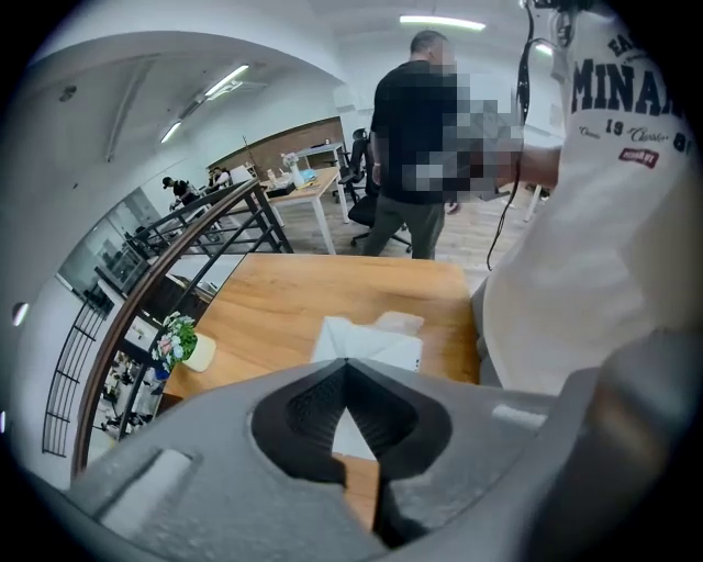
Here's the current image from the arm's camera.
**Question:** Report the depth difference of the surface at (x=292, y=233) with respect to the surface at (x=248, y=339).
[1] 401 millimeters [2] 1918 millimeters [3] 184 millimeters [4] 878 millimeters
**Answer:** 2

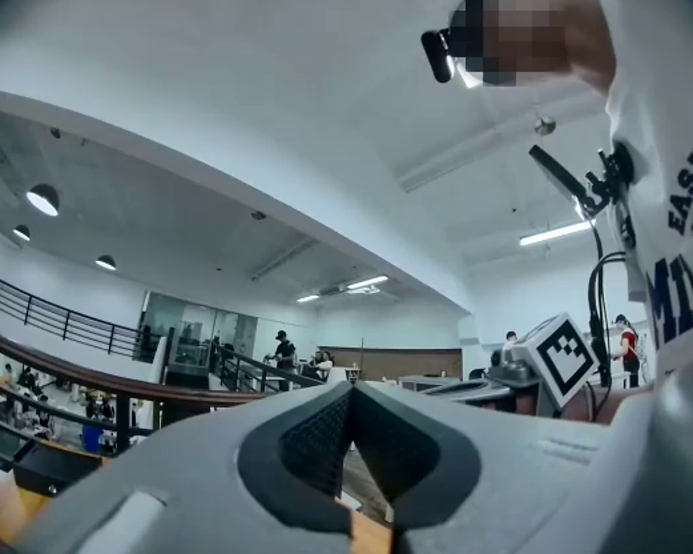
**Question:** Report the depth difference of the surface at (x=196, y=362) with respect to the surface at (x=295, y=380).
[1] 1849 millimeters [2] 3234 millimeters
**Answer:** 2

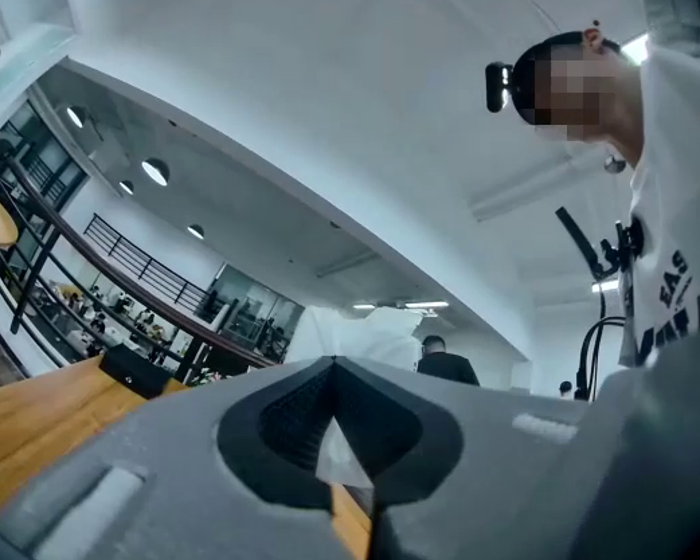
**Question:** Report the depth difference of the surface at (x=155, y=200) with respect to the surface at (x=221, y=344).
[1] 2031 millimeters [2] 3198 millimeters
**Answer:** 2

